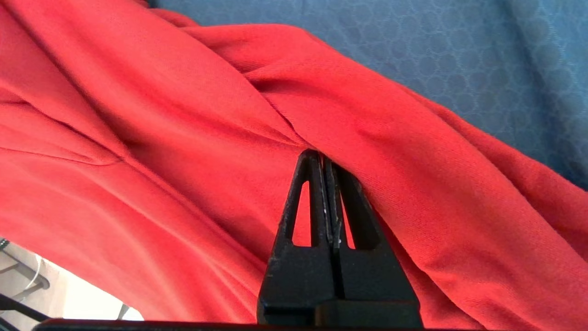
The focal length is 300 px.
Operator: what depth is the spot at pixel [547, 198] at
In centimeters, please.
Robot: roughly 10.2 cm
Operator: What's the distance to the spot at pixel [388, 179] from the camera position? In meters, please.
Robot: roughly 0.109 m
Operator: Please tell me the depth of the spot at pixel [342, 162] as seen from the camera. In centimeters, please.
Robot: roughly 11.1 cm
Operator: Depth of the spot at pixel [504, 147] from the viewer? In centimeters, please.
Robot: roughly 10.7 cm
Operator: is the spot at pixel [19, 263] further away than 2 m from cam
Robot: no
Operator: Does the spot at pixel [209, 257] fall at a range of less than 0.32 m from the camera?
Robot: yes
